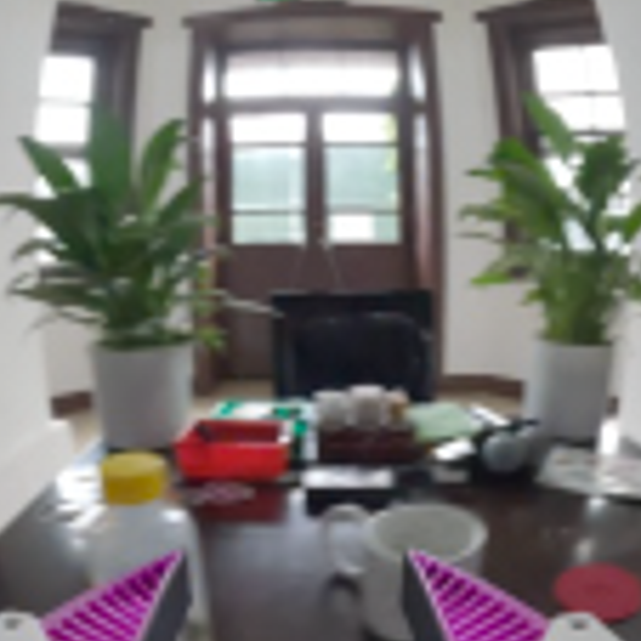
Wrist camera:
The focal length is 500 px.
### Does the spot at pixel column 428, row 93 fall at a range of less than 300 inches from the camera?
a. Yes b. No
a

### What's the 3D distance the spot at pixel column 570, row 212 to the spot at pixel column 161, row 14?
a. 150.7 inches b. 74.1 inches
a

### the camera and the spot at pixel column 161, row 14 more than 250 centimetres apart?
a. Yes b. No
a

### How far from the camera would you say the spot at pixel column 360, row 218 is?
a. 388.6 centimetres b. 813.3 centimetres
a

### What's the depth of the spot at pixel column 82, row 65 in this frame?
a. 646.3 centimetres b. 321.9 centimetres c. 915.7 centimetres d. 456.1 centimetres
b

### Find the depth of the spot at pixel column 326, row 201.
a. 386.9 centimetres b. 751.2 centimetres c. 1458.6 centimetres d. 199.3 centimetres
a

